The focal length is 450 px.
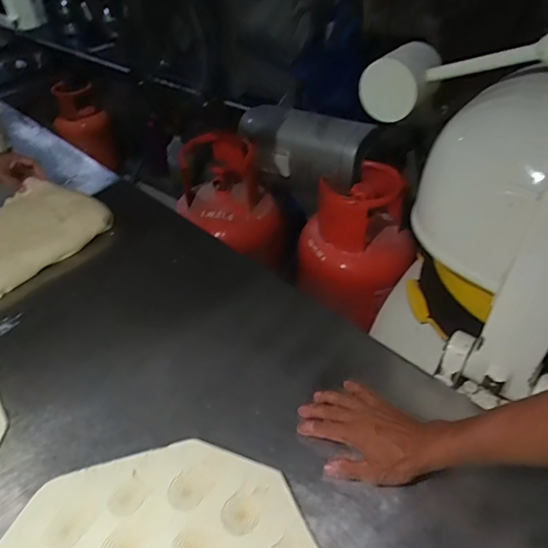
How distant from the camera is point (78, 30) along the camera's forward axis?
225.0cm

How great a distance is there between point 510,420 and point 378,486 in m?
0.17

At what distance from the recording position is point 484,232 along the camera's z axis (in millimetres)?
580

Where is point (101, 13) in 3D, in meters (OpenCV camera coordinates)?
(-0.910, -1.373, 2.381)

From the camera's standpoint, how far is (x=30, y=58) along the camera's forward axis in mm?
2299

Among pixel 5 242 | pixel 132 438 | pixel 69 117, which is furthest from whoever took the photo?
pixel 69 117

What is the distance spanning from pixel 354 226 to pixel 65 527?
74.9 cm

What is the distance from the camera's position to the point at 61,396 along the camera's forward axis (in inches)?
24.95

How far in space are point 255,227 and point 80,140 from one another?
5.477 feet

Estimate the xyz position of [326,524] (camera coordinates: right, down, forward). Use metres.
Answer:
(0.057, 0.274, 0.493)

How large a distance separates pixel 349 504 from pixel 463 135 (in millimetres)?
503

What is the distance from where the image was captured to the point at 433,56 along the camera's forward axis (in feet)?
2.44

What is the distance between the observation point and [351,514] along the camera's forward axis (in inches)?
19.65

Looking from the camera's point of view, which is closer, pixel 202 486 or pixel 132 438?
pixel 202 486

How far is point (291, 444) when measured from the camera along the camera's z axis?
1.843ft

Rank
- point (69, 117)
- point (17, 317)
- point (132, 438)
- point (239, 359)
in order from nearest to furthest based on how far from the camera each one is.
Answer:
point (132, 438) → point (239, 359) → point (17, 317) → point (69, 117)

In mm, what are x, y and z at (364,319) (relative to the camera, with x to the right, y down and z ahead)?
(229, 115, 1145)

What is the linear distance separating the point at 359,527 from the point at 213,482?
0.555 feet

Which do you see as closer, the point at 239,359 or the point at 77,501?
the point at 77,501

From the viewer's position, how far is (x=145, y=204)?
0.92 m

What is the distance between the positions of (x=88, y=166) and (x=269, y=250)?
491 millimetres

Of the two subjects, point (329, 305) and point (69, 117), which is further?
point (69, 117)

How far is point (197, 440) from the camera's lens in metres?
0.56
